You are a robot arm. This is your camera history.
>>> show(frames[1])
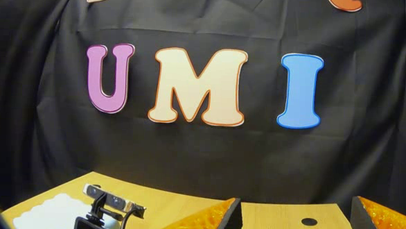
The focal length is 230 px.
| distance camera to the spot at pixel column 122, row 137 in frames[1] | 910 mm. |
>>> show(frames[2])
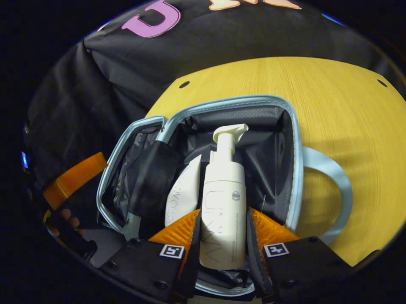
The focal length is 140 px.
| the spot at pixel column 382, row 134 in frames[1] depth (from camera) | 706 mm. |
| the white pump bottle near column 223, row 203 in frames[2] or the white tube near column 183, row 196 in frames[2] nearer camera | The white pump bottle. |
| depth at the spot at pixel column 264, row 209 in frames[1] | 717 mm. |
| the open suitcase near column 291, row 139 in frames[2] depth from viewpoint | 125 mm. |
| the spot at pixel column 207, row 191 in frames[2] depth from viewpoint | 129 mm. |
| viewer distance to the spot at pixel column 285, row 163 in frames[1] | 787 mm. |
